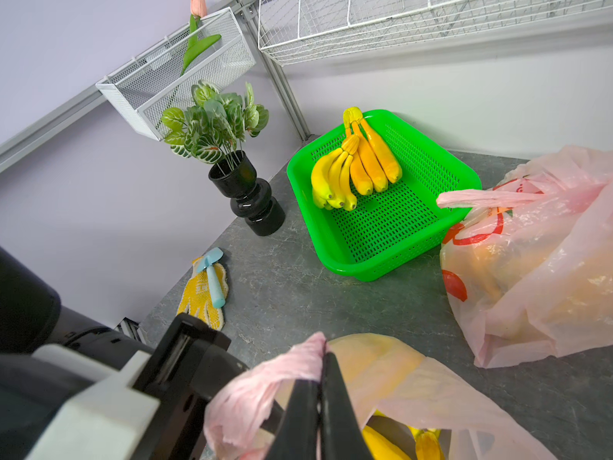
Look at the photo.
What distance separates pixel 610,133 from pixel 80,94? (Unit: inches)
Estimated: 35.1 inches.

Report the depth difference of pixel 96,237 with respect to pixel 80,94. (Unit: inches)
My estimate is 3.3 inches.

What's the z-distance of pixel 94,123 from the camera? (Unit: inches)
Looks like 20.5 inches.

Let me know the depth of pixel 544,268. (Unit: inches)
It's roughly 9.1 inches from the lens.

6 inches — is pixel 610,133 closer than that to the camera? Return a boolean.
false

